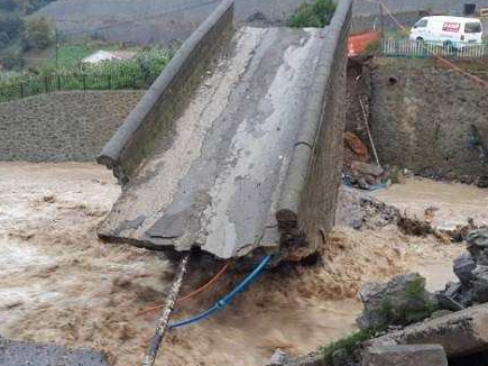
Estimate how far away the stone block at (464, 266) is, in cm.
591.6
